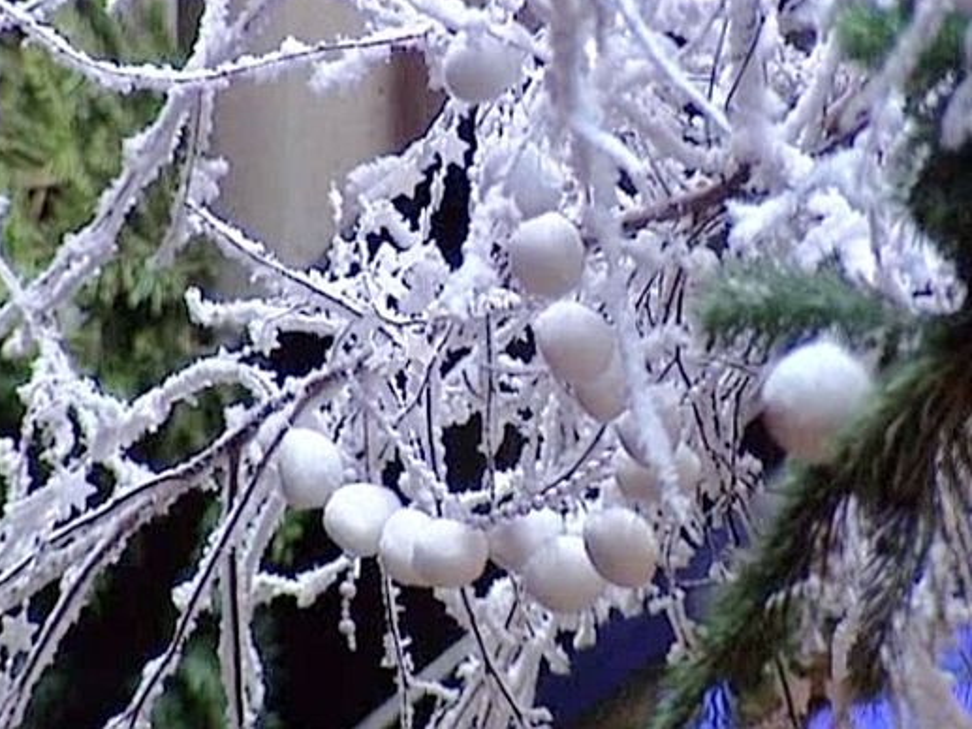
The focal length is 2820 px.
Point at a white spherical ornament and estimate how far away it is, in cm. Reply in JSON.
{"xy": [813, 399], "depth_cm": 149.3}
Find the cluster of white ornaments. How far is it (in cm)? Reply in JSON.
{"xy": [467, 543], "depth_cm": 183.6}
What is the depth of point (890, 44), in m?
1.523
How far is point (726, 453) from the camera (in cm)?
202.4
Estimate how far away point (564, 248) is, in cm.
169.4
